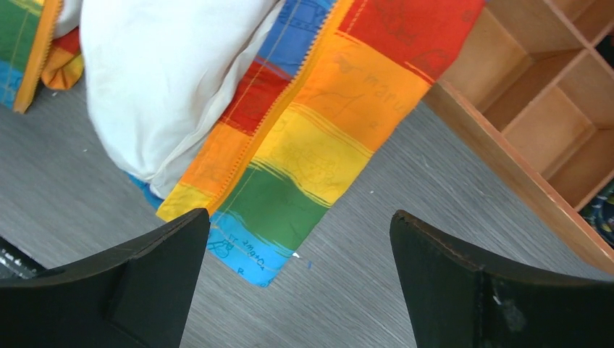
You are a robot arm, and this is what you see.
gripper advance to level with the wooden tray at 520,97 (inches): 4.5
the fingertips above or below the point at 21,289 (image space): above
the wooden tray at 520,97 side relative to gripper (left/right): right
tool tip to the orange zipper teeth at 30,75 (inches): 9.2
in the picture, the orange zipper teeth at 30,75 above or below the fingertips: above
